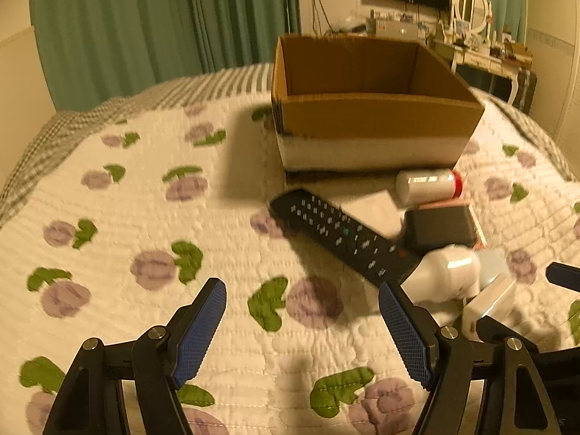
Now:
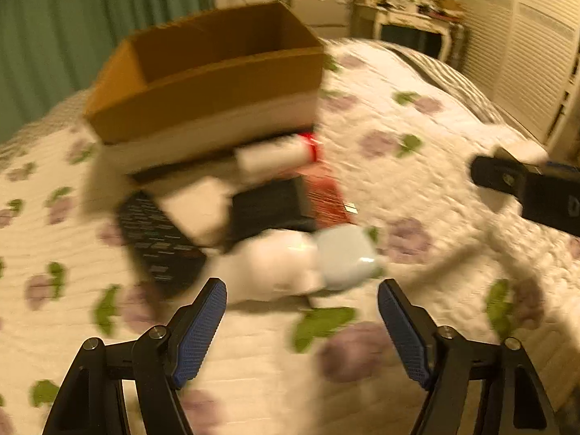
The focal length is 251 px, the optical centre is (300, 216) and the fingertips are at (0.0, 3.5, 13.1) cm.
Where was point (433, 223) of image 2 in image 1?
[536, 255]
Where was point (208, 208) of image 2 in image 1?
[387, 218]
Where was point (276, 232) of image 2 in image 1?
[458, 247]
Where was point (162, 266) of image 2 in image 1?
[374, 261]
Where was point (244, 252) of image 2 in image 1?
[436, 260]
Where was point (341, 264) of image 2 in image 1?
[491, 278]
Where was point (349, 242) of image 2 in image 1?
[496, 262]
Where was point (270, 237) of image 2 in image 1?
[455, 251]
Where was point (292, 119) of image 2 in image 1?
[445, 157]
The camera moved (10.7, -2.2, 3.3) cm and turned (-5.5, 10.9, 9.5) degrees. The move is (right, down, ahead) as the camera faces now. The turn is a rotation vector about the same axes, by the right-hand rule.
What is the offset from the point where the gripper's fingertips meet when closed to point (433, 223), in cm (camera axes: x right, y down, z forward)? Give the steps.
Match in image 1: (536, 255)
Lens distortion: too large to triangulate
Depth by eye ≈ 18.9 cm
Right of the camera ≈ 11.1 cm
Down from the camera ≈ 0.6 cm
From the fingertips = (right, down, depth) − fingertips = (11.1, 0.6, 18.9) − (0.0, 3.5, 13.1) = (11.1, -2.9, 5.8) cm
Between the fingers? no
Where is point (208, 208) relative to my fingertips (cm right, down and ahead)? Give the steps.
Match in image 1: (387, 218)
Lens distortion: small
Without the rotation = (387, 218) rotated by (5.5, -10.9, -9.5) degrees = (334, 184)
Disparity in x = 334 − 208 = 126 px
Pixels from centre = 334 − 300 = 34 px
Depth = (focal length × move right − pixels from centre × move ahead) / disparity = (251 × 10.7 − 34 × 3.3) / 126 = (2685.7 − 112.2) / 126 = 2573.5 / 126 = 20.4 cm
Right of the camera ≈ -7.9 cm
Down from the camera ≈ -0.7 cm
From the fingertips = (right, down, depth) − fingertips = (-7.9, -0.7, 20.4) − (0.0, 3.5, 13.1) = (-7.9, -4.2, 7.3) cm
Between the fingers? no
